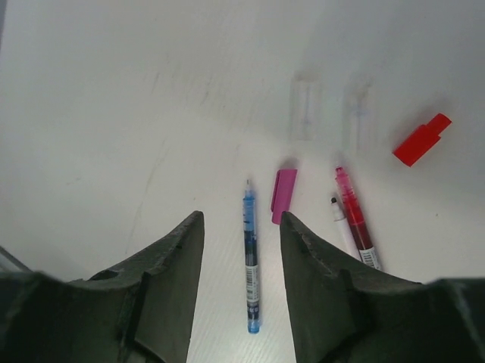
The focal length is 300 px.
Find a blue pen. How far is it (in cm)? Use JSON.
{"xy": [250, 200], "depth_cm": 22.2}
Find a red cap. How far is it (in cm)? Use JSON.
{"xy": [425, 136], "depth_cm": 17.3}
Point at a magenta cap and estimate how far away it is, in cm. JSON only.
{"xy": [285, 175], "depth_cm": 20.8}
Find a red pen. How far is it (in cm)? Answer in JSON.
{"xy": [354, 215], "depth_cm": 19.6}
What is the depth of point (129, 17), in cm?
24.2
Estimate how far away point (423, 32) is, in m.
0.17
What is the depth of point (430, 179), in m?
0.18
